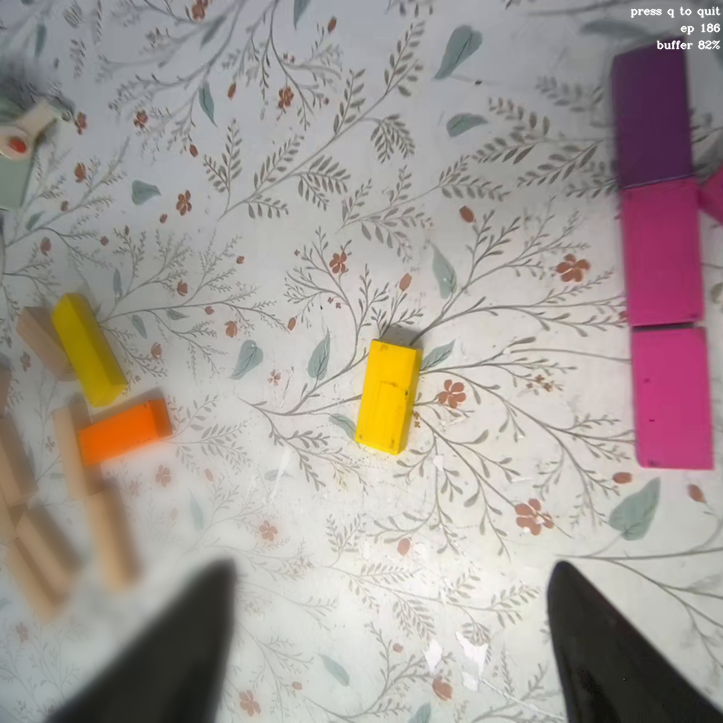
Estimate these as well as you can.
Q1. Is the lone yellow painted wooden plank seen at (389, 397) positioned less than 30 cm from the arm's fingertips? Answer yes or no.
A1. yes

